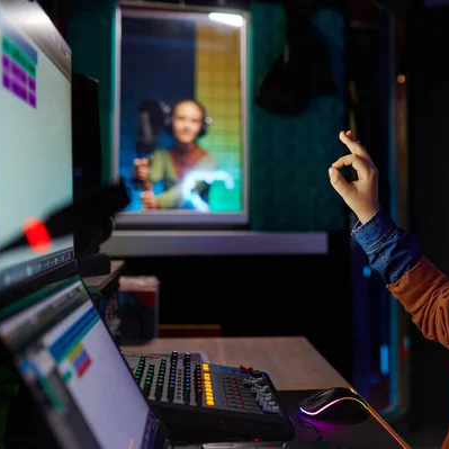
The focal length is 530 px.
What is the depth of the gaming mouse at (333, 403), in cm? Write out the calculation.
Opposite edges: (298, 406), (367, 406)
Real size ≈ 12.8 cm
Size in pixels = 367 - 298 = 69 px
Depth = focal length · real size / size in pixels = 530 · 12.8 / 69 = 98.3 cm
